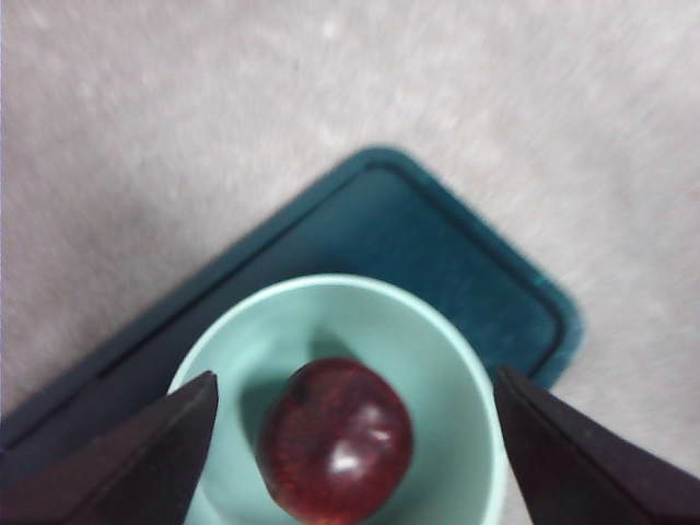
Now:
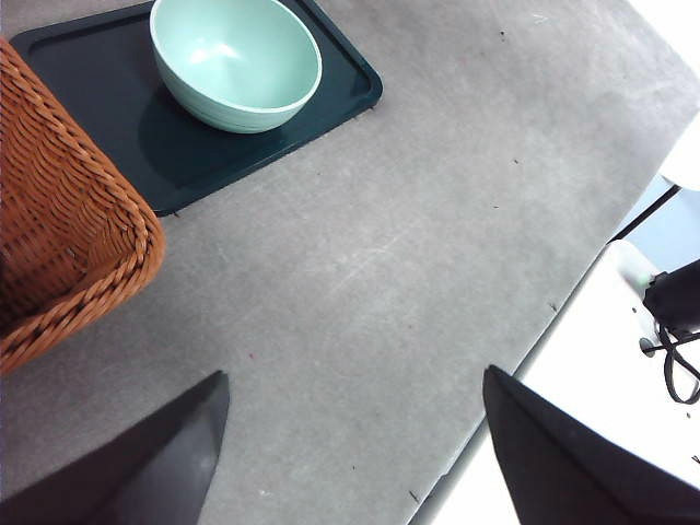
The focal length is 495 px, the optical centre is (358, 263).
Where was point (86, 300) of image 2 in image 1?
out of view
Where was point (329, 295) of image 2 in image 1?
out of view
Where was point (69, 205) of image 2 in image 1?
out of view
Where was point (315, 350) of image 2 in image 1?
out of view
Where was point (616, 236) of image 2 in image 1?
out of view
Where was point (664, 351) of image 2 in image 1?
out of view
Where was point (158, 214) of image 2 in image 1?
out of view
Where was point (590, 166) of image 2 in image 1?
out of view
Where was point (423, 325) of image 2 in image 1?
out of view
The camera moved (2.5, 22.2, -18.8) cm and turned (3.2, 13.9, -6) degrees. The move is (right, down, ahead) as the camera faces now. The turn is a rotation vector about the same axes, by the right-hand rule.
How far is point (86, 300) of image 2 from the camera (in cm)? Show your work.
Match in image 1: out of view, so can't triangulate
Depth ≈ 23.9 cm
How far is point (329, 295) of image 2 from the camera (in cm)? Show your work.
Match in image 1: out of view, so can't triangulate
Depth ≈ 36.4 cm
